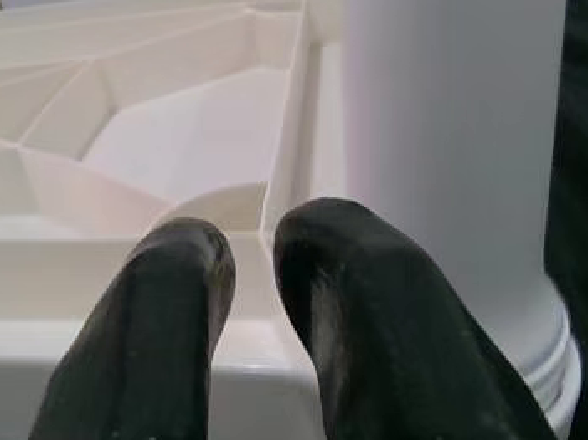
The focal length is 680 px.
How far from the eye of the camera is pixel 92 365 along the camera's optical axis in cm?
6.4

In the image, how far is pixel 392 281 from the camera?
0.074m

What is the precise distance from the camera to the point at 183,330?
66 mm

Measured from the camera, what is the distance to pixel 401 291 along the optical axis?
0.072m

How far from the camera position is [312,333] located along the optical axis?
3.32 inches

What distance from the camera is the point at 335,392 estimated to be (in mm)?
75

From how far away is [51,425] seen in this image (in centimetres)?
6.1

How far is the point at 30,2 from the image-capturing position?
1.761ft

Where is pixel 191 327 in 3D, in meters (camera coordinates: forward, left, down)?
(0.067, 0.010, 0.011)

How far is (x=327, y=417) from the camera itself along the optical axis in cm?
7.9
